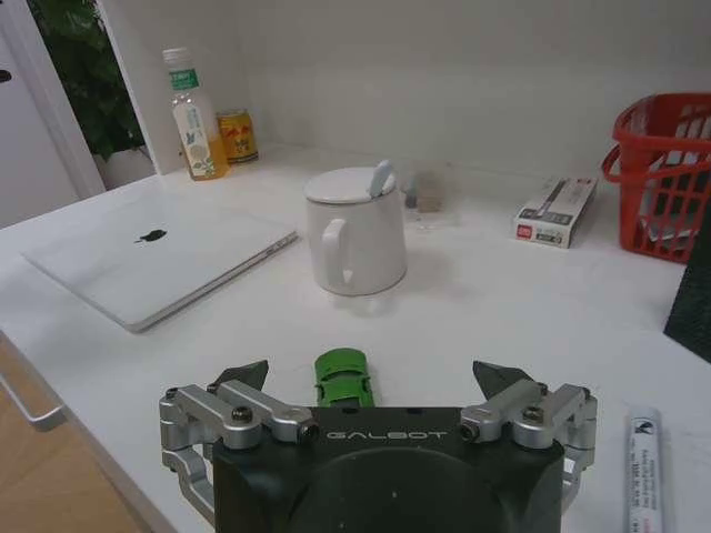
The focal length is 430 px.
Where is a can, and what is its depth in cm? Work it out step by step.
Position in the image: (236, 136)
Endpoints: (232, 110), (242, 162)
Size in pixels = √((242 − 232)² + (162 − 110)²) = 53 px
Physical size ≈ 8.9 cm
Distance = focal length × physical size / size in pixels = 430 × 8.9 / 53 = 72.2 cm
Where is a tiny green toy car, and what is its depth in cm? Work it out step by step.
Position in the image: (342, 379)
Endpoints: (315, 380), (369, 376)
Size in pixels = √((369 − 315)² + (380 − 376)²) = 54 px
Physical size ≈ 3.6 cm
Distance = focal length × physical size / size in pixels = 430 × 3.6 / 54 = 28.7 cm
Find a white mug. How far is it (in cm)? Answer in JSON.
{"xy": [356, 233], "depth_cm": 35.7}
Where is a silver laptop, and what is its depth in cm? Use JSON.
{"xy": [157, 255], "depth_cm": 47.7}
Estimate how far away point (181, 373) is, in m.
0.327
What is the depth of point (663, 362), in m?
0.286
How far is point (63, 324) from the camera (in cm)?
39.8
